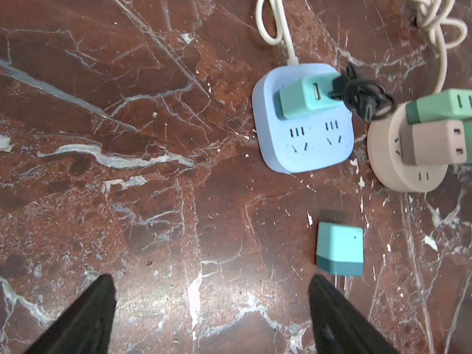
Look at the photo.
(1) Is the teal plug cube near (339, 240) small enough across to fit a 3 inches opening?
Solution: yes
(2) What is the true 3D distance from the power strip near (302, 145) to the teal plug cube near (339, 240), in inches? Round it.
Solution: Between the power strip near (302, 145) and the teal plug cube near (339, 240), the distance is 4 inches.
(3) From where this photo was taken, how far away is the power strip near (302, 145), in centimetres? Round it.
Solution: From the lens, the power strip near (302, 145) is about 24 centimetres away.
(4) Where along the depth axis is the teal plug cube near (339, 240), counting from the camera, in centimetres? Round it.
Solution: Relative to the camera, the teal plug cube near (339, 240) sits at a depth of 25 centimetres.
